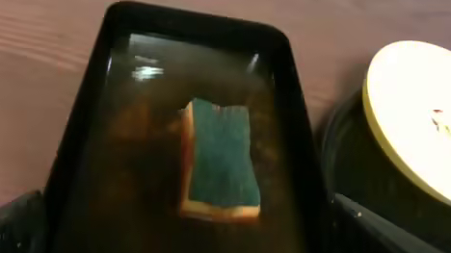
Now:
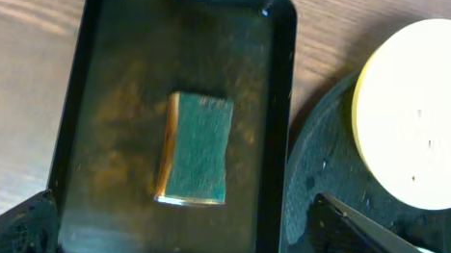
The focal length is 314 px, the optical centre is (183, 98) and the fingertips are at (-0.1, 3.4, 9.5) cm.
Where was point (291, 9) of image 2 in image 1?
[283, 37]
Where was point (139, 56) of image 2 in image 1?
[148, 85]
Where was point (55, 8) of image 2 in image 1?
[69, 52]
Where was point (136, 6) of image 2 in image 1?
[145, 48]
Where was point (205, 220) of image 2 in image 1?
[241, 247]
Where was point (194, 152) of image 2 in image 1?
[215, 155]
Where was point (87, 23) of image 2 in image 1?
[99, 50]
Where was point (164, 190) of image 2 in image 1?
[187, 197]
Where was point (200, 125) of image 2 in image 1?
[218, 130]
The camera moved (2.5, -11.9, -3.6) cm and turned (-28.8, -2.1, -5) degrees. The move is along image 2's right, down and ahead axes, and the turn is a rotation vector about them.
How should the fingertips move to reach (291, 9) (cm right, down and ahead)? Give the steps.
In image 1: (283, 37)
Lens distortion: small
Without the rotation = (283, 37) rotated by (28.8, 2.1, 5) degrees = (340, -152)
Parallax in y = -152 − 9 = -161 px
Pixels from centre = -152 − 98 = -250 px
Depth = (focal length × move down − pixels from centre × move ahead) ÷ parallax = (314 × (-11.9) − (-250) × (-3.6)) ÷ (-161) = (-3736.6 − 900) ÷ (-161) = -4636.6 ÷ (-161) = 28.8 cm
Right of the camera = (x − centre x) × depth ÷ focal length = (291 − 183) × 28.8 ÷ 314 = 9.9 cm
Down from the camera = (y − centre y) × depth ÷ focal length = (9 − 98) × 28.8 ÷ 314 = -8.2 cm
Offset = (right, down, depth) − fingertips = (9.9, -8.2, 28.8) − (-0.1, 3.4, 9.5) = (10.0, -11.6, 19.3) cm
Between the fingers? no
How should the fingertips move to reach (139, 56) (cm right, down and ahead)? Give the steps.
In image 1: (148, 85)
Lens distortion: small
Without the rotation = (148, 85) rotated by (28.8, 2.1, 5) degrees = (164, -95)
Parallax in y = -95 − 56 = -151 px
Pixels from centre = -95 − 98 = -193 px
Depth = (focal length × move down − pixels from centre × move ahead) ÷ parallax = (314 × (-11.9) − (-193) × (-3.6)) ÷ (-151) = (-3736.6 − 694.8) ÷ (-151) = -4431.4 ÷ (-151) = 29.3 cm
Right of the camera = (x − centre x) × depth ÷ focal length = (139 − 183) × 29.3 ÷ 314 = -4.1 cm
Down from the camera = (y − centre y) × depth ÷ focal length = (56 − 98) × 29.3 ÷ 314 = -3.9 cm
Offset = (right, down, depth) − fingertips = (-4.1, -3.9, 29.3) − (-0.1, 3.4, 9.5) = (-4.0, -7.3, 19.8) cm
Between the fingers? no
